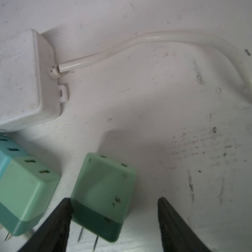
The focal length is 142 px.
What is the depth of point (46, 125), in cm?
14.5
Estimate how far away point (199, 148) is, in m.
0.110
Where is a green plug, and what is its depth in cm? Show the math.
Location: (103, 181)
Edges: (74, 186), (128, 207)
Apparent size = √((128 - 74)² + (207 - 186)²) = 58 px
Actual size ≈ 4.1 cm
Depth = focal length · actual size / apparent size = 142 · 4.1 / 58 = 10.0 cm
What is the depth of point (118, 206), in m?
0.097
